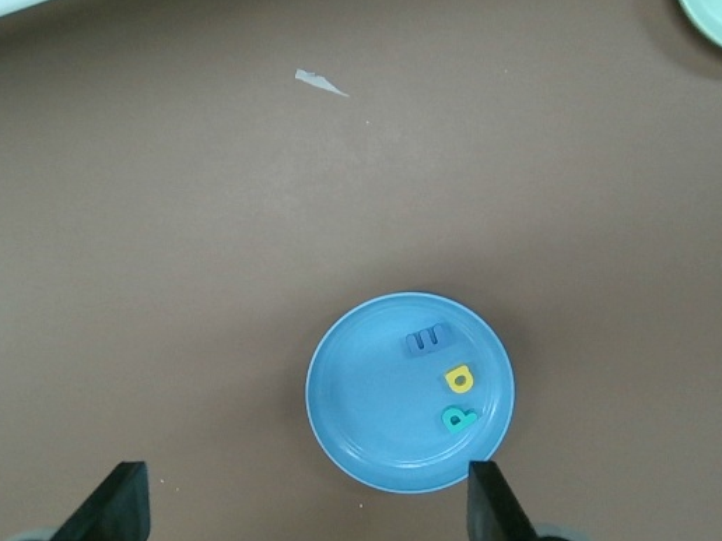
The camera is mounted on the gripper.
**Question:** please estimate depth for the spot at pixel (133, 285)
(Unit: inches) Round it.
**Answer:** 21 inches.

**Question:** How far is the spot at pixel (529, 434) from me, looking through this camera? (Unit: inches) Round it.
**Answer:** 21 inches.

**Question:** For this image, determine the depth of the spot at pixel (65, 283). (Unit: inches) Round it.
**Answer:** 21 inches.

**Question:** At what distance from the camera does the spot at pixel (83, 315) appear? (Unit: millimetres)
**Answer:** 529 millimetres.

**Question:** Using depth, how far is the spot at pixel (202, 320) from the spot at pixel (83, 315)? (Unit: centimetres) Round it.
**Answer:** 12 centimetres.

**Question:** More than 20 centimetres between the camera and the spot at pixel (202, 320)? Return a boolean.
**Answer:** True

